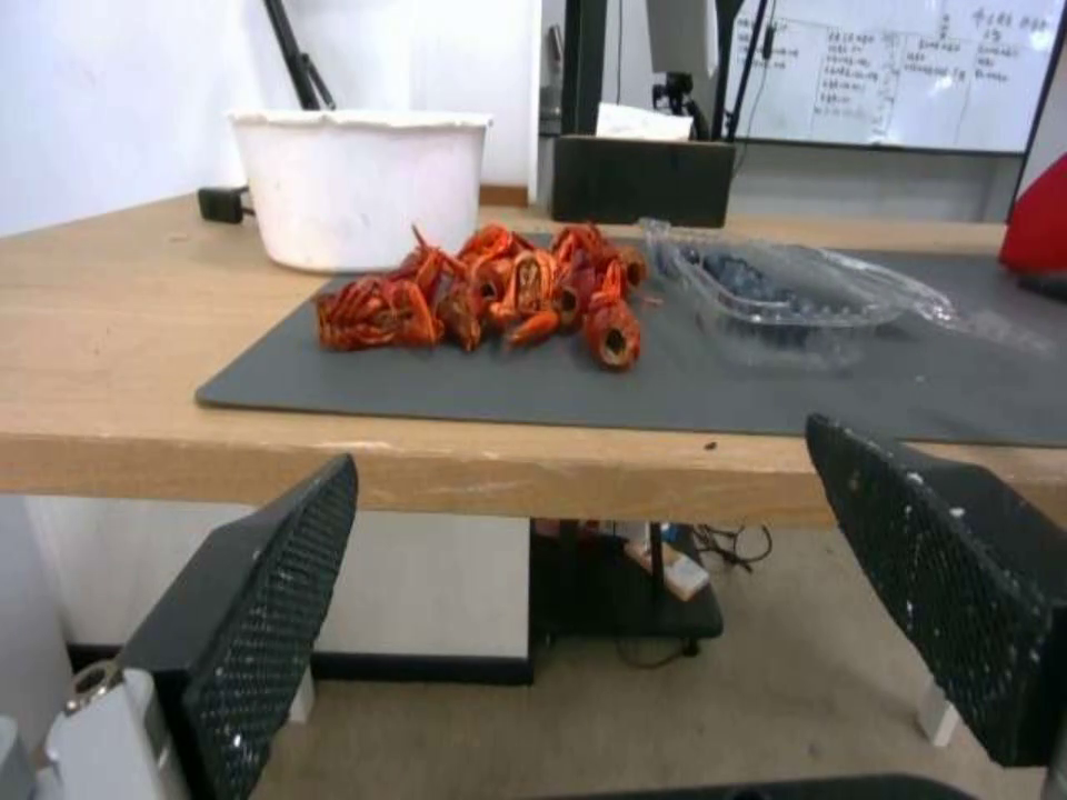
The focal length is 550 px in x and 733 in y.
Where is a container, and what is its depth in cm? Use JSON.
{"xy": [342, 181], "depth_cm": 40.4}
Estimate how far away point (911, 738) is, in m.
1.122
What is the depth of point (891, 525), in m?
0.093
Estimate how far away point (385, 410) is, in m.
0.247
